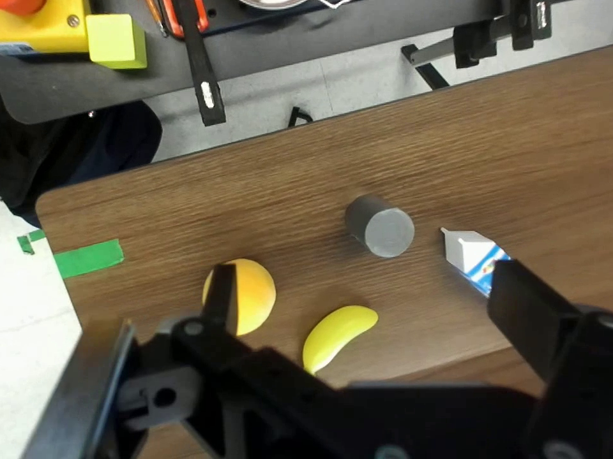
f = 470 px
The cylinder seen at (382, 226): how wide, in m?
About 0.041 meters

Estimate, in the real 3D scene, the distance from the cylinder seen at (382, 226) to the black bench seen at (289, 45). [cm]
About 17.3 centimeters

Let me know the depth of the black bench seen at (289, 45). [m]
About 0.397 meters

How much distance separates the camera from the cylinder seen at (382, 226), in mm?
About 397 millimeters

